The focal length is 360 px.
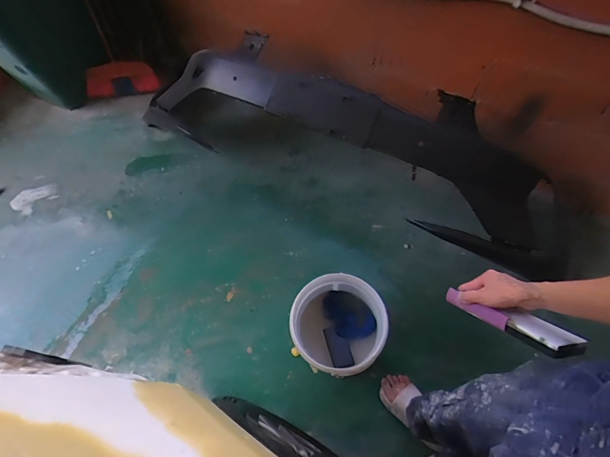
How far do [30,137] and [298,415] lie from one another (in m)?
1.82

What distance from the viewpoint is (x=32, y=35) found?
157.8cm

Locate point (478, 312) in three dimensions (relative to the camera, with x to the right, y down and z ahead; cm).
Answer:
(32.3, 15.6, 67.0)

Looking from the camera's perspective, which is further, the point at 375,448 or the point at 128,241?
the point at 128,241

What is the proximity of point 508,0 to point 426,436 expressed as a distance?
1331 mm

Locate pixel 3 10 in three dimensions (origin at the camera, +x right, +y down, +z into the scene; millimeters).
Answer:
(-1238, -895, 1477)

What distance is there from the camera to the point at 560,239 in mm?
1505

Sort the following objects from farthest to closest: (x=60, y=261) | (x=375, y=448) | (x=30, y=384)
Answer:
(x=60, y=261), (x=375, y=448), (x=30, y=384)

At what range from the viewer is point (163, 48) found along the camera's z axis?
171.4 centimetres

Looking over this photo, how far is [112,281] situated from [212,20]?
1194 mm

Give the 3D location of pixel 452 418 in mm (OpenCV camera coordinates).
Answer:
(313, 403, 762)

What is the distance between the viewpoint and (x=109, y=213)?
5.385 feet

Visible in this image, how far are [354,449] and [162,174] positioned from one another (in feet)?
4.56

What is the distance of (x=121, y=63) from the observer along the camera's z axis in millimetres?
1775

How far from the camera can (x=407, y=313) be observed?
55.30 inches

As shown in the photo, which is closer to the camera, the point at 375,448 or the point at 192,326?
the point at 375,448

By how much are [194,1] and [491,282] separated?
1.57 meters

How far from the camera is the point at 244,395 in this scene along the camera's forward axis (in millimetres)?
1328

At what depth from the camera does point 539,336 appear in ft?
1.86

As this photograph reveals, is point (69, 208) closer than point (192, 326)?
No

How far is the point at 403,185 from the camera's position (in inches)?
62.87

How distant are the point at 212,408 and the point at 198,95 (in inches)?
54.13

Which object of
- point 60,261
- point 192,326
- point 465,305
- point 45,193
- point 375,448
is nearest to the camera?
point 465,305
